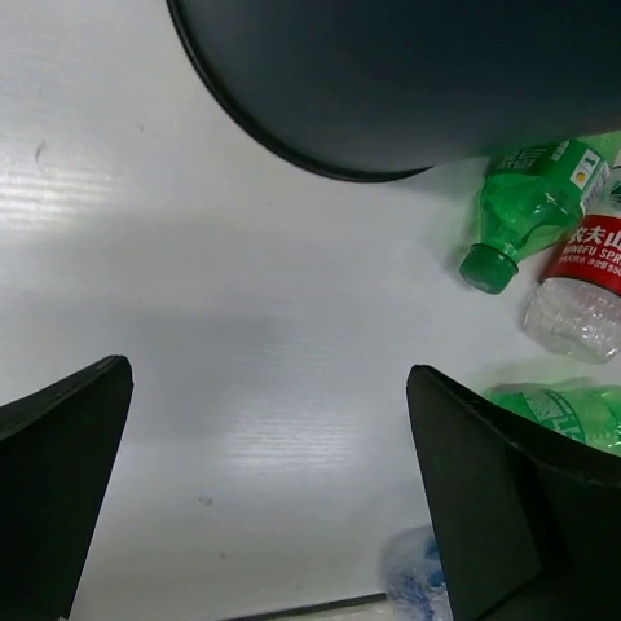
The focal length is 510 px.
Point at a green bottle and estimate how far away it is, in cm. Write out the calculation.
Location: (538, 190)
Opposite edges: (490, 163), (576, 223)
Size in pixels = √((576 - 490)² + (223 - 163)²) = 105 px
Physical size ≈ 6.6 cm
Depth = focal length · physical size / size in pixels = 510 · 6.6 / 105 = 32.1 cm
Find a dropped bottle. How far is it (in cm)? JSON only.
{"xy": [585, 309], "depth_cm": 32.5}
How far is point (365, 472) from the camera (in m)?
0.341
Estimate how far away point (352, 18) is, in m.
0.159
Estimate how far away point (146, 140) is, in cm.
25.8
